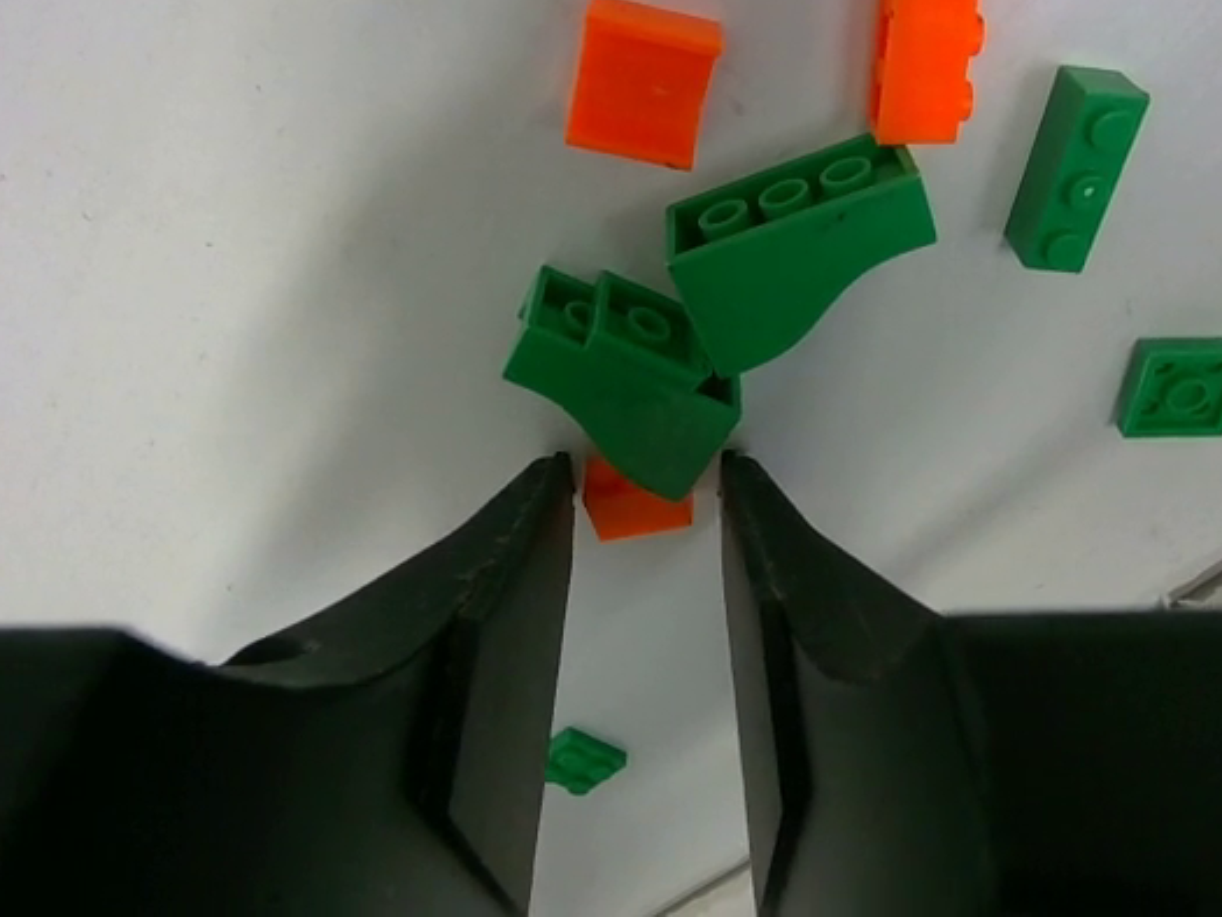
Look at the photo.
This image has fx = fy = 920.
- How far is the green sloped brick located at (x=624, y=382) from me, looking through this camera? No need to be exact.
- 121 millimeters
- The long green brick located at (x=1076, y=168) width? No need to be exact.
- 11 millimeters
- Could you tell me the width of the orange tile? No need to be exact.
- 16 millimeters
- I'd like the real length of the long green brick located at (x=1076, y=168), please. No need to be exact.
- 25 millimeters
- For the flat green plate and the green curved brick located at (x=804, y=243), which is farther from the camera?
- the flat green plate
- Need the closer of the small orange brick located at (x=636, y=506) and the orange tile to the camera.
- the orange tile
